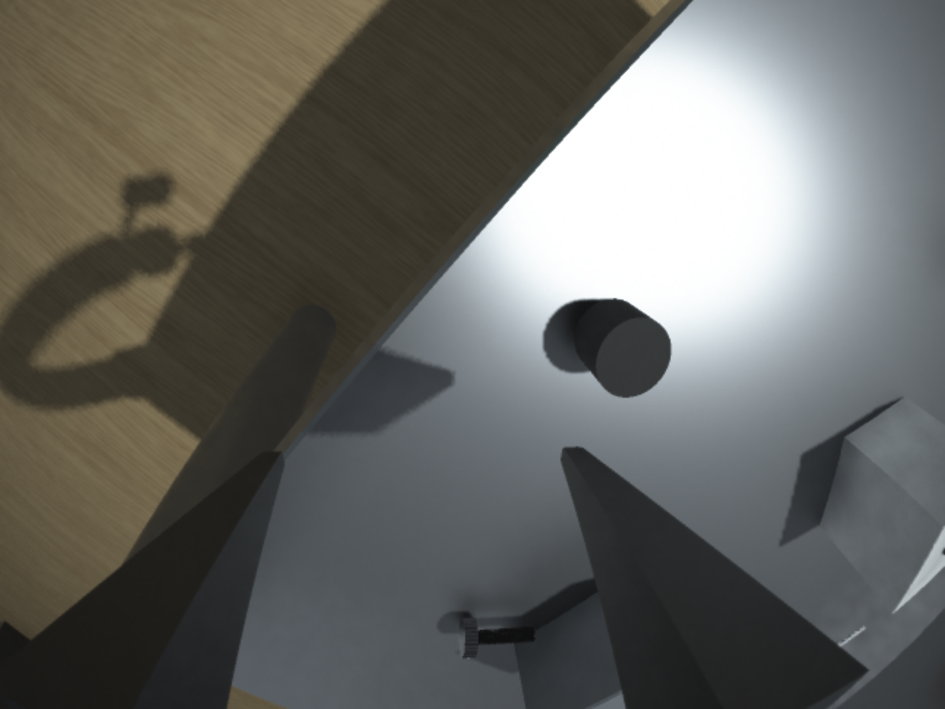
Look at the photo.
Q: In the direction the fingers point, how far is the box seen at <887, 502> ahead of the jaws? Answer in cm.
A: Looking down the gripper's axis, the fingertips are behind the box seen at <887, 502> by 0.6 cm.
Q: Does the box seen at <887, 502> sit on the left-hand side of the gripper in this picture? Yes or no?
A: no
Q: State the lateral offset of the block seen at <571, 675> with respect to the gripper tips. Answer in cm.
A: Taken left-right from the claw, the block seen at <571, 675> is located 8.1 cm right.
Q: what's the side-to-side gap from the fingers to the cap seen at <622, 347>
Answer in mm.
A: The left-right offset of the cap seen at <622, 347> with respect to the end effector is 67 mm right.
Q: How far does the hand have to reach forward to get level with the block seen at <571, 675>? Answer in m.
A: Along where the gripper points, the separation between its tips and the block seen at <571, 675> is 0.009 m.
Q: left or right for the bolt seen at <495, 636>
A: Relative to my fingers, the bolt seen at <495, 636> is on my right.
